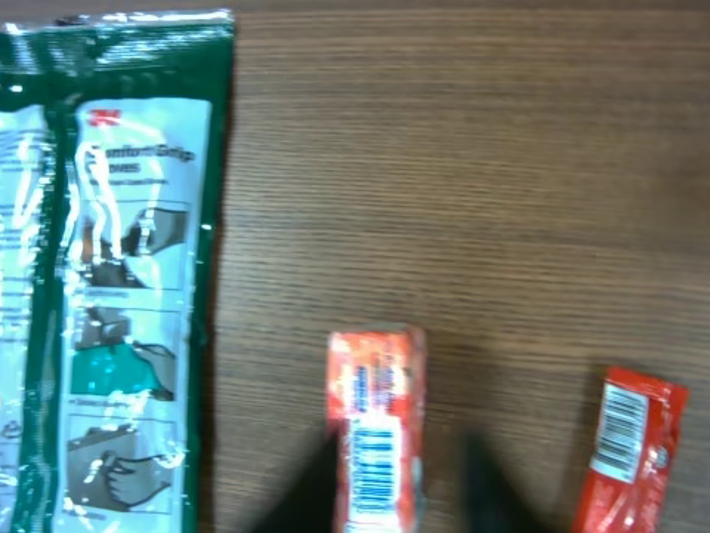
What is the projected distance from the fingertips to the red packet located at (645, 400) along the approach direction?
7.2 cm
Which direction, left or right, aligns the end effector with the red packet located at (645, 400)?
Right
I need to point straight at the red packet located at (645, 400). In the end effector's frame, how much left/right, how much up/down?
Right 9.2 cm, down 5.1 cm
